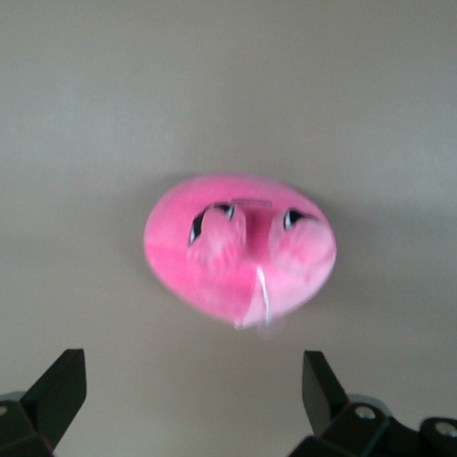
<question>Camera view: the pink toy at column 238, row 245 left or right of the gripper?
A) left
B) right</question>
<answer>B</answer>
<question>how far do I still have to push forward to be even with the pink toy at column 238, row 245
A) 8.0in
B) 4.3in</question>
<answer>B</answer>
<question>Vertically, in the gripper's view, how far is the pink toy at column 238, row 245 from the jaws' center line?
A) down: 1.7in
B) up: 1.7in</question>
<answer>B</answer>
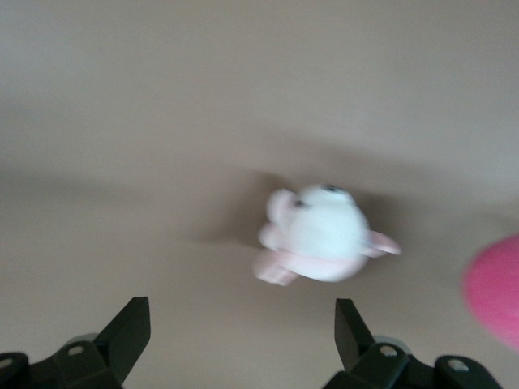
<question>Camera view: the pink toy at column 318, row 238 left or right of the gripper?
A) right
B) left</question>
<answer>A</answer>
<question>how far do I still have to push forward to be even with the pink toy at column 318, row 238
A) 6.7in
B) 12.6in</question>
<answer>A</answer>
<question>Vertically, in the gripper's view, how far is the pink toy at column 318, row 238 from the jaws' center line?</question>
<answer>up: 0.2in</answer>
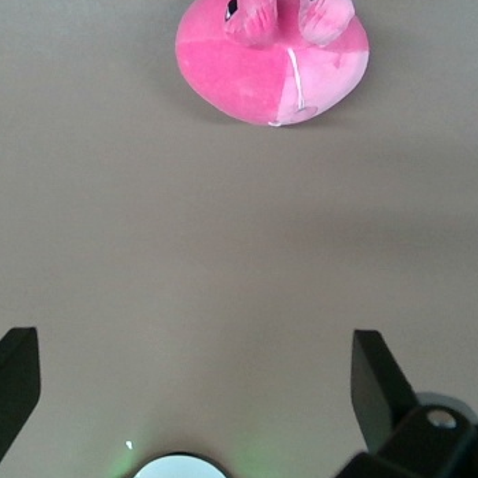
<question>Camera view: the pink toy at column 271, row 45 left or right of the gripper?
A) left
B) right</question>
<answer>B</answer>
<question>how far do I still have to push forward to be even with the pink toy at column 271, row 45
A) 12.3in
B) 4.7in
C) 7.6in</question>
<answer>A</answer>
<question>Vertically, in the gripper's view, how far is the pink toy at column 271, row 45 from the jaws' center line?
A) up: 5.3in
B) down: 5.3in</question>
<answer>A</answer>
